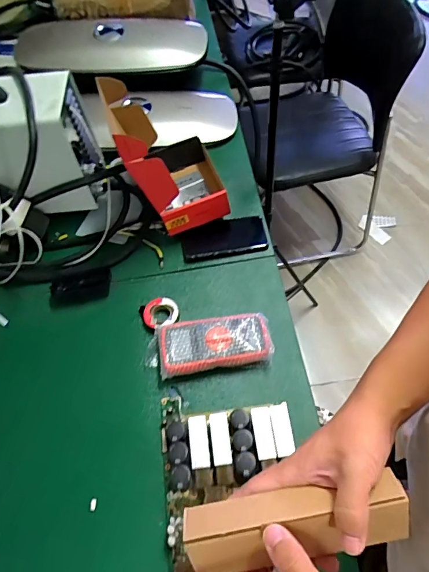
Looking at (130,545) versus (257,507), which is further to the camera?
(130,545)

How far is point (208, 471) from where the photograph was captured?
586 millimetres

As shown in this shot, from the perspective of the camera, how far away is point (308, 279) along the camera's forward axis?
164.1cm

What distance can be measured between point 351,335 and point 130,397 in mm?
1049

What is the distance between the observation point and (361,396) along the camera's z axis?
14.22 inches

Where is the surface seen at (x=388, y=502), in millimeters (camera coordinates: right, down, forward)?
(134, 166, 319)

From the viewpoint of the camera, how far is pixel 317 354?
4.782 feet

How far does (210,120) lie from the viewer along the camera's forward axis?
98.5 centimetres

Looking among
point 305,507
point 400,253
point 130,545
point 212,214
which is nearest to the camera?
point 305,507

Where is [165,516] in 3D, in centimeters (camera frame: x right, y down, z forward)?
(-6.8, 32.6, 58.7)

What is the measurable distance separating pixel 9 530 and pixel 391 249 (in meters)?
1.556

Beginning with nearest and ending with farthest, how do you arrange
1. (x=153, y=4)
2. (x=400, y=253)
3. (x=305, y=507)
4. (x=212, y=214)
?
1. (x=305, y=507)
2. (x=212, y=214)
3. (x=153, y=4)
4. (x=400, y=253)

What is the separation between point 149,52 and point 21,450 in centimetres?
92.7

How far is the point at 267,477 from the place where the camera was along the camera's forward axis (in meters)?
0.356

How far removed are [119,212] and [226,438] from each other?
0.493 m

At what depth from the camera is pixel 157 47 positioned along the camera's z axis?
102.0 cm

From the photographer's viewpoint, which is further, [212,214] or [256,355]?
[212,214]

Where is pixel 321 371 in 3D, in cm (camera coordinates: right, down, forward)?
(36.7, 29.3, 142.5)

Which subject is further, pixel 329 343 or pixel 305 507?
pixel 329 343

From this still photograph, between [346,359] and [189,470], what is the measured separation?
39.11 inches

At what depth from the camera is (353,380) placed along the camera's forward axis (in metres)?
1.402

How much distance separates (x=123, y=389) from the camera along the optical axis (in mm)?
702

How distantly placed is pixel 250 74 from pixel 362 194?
0.684 metres
